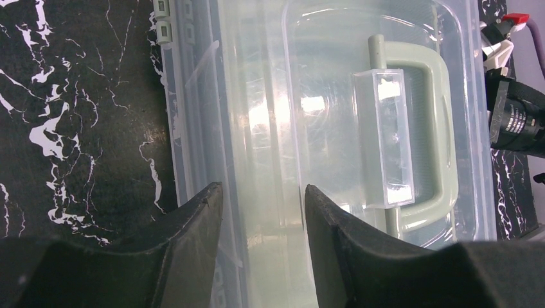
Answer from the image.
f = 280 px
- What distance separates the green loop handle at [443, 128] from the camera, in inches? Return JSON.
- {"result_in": 7.2}
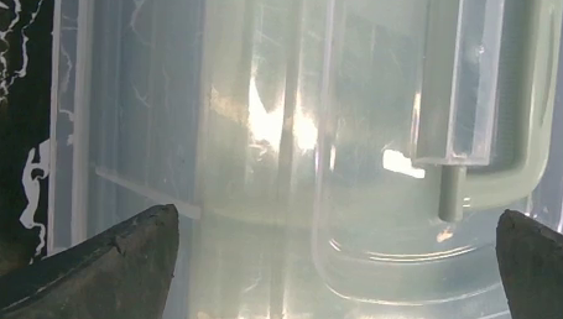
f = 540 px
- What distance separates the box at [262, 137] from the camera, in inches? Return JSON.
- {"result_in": 6.1}
